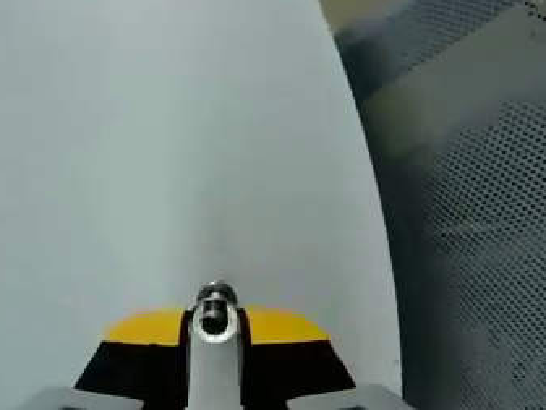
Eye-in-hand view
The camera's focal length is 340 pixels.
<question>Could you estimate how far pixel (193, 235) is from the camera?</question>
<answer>approximately 18.1 centimetres</answer>
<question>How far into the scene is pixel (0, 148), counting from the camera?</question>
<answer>approximately 16.6 centimetres</answer>
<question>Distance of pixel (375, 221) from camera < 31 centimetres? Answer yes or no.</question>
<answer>yes</answer>
